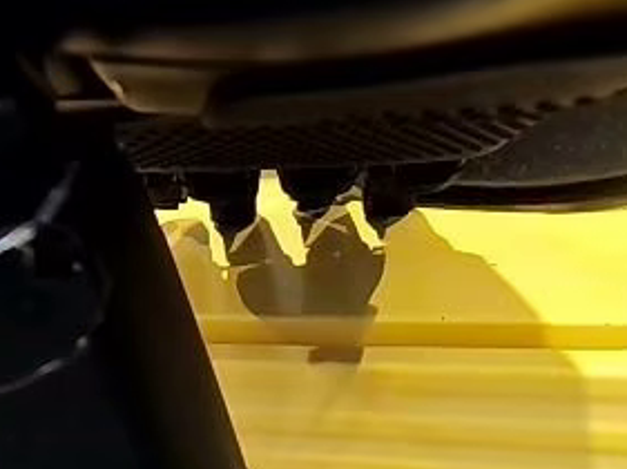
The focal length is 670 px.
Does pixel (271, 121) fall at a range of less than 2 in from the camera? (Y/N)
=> N
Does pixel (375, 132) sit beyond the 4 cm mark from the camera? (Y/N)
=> Y
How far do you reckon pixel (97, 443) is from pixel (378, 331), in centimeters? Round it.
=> ~10 cm
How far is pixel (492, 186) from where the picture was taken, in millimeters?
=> ~189 mm
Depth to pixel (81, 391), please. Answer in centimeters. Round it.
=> ~5 cm
